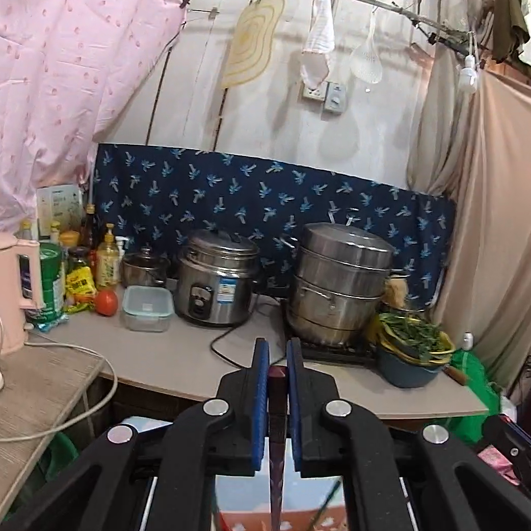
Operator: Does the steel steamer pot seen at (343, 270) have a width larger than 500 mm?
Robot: No.
